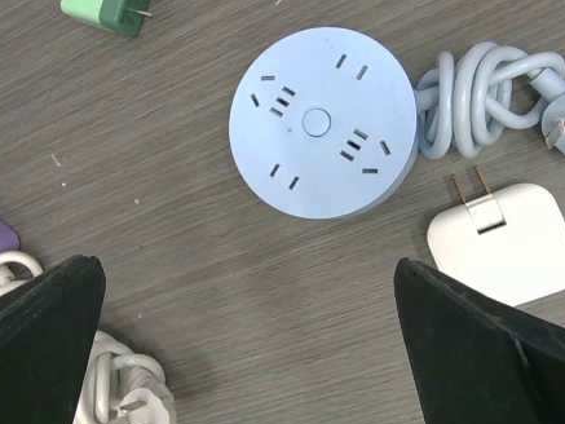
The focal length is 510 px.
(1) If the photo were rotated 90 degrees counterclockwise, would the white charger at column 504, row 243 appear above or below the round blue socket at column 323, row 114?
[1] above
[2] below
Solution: 1
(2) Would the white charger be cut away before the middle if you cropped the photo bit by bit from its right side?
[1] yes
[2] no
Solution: 1
